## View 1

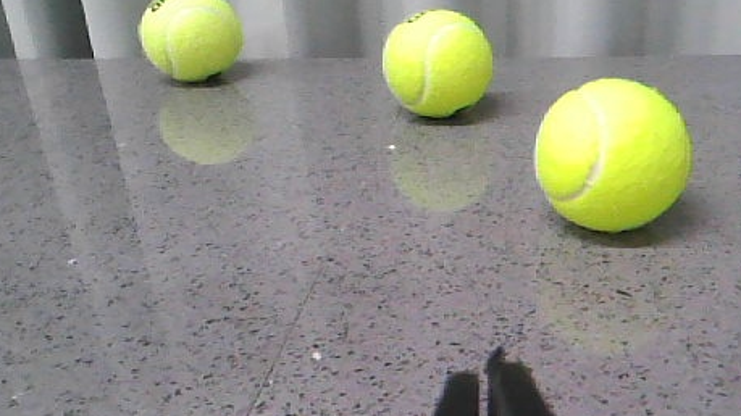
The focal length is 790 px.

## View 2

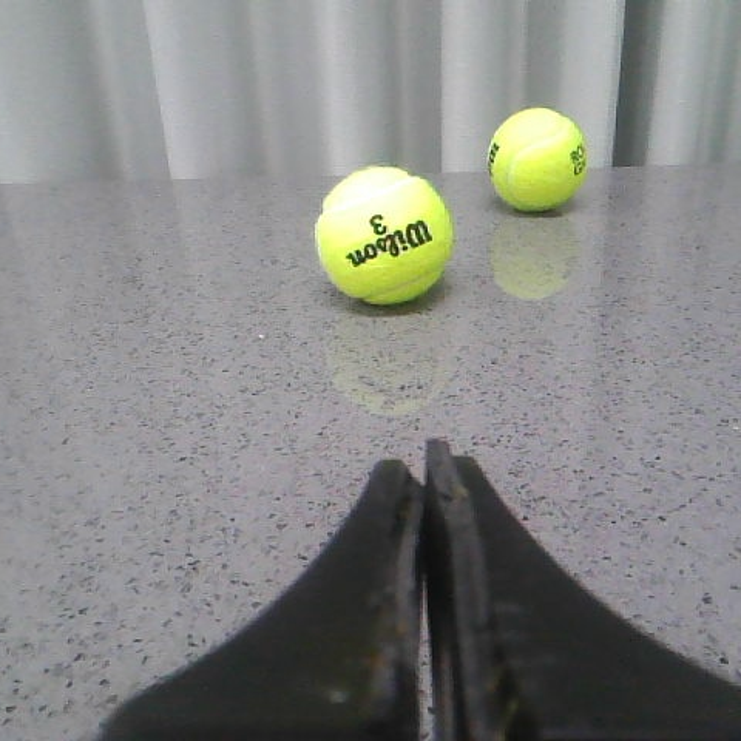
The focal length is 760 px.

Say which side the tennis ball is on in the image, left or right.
Right.

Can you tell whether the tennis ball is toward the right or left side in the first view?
Right.

